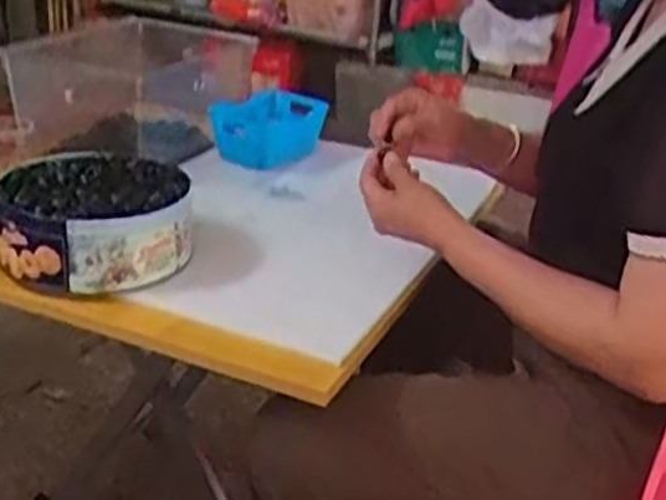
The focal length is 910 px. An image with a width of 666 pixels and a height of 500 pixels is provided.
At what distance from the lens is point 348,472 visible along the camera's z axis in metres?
0.798

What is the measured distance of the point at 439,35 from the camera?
7.516ft

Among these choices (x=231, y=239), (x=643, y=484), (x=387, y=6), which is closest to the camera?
(x=643, y=484)

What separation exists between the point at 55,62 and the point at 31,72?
1.35 inches

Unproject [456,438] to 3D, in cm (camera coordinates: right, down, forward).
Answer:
(10.9, 16.6, 80.0)

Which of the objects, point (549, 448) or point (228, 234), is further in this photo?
point (228, 234)

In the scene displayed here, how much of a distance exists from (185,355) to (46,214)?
0.602ft

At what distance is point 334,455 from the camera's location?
79.8cm

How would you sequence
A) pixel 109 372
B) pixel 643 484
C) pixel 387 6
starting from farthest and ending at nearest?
pixel 387 6 → pixel 109 372 → pixel 643 484

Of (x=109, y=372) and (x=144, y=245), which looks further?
(x=109, y=372)

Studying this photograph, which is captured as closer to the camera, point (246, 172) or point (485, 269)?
point (485, 269)

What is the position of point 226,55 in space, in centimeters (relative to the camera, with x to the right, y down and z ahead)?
(-14.0, -25.6, 120.3)

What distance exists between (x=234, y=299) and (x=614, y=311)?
50.9cm

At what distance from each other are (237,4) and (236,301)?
1525 millimetres

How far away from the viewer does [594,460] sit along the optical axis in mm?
786

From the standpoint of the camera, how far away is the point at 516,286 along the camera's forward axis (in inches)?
31.11

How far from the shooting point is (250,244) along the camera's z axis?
1.087m

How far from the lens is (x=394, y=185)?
2.808 feet

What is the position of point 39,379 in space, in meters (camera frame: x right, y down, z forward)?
(-0.480, 0.212, 1.502)

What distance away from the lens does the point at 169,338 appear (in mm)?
793

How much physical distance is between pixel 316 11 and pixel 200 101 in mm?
1263

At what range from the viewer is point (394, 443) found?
0.798 meters

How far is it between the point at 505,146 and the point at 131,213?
38.9 cm
